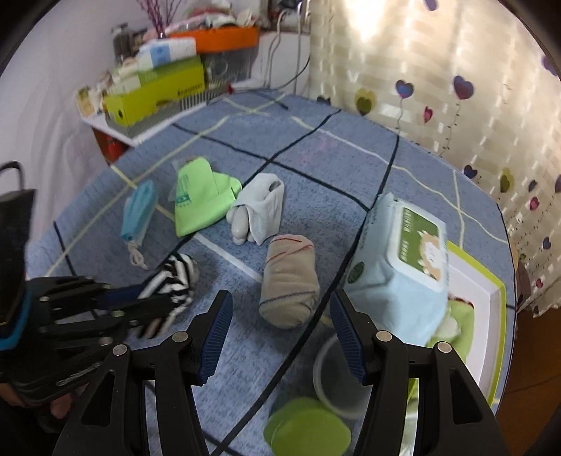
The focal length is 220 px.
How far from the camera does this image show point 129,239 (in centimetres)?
20.3

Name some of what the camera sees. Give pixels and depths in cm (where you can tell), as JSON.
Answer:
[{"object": "green lid", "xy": [307, 428]}, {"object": "clear tub", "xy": [337, 379]}, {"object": "green-and-white box", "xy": [487, 298]}, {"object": "curtain", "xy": [438, 70]}, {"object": "rolled beige sock", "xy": [289, 281], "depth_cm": 16.9}]

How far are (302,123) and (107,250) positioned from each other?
41.4 centimetres

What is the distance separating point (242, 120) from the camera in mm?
391

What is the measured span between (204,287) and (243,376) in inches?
3.69

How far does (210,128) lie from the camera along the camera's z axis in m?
0.370

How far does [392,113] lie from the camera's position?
0.410 metres

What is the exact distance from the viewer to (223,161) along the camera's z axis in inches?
12.29

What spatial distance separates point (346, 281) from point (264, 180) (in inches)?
5.32

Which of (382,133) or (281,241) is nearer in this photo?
(281,241)

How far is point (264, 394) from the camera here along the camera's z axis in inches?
5.98

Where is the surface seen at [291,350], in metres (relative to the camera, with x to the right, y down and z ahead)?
(0.011, 0.101, 0.176)

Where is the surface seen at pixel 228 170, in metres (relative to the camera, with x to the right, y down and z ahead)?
(-0.075, -0.100, 0.301)

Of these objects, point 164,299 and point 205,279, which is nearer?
point 164,299

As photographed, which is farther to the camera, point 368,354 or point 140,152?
point 140,152

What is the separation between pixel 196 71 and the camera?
0.450 meters

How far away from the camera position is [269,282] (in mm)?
176

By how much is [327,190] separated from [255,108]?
301 mm
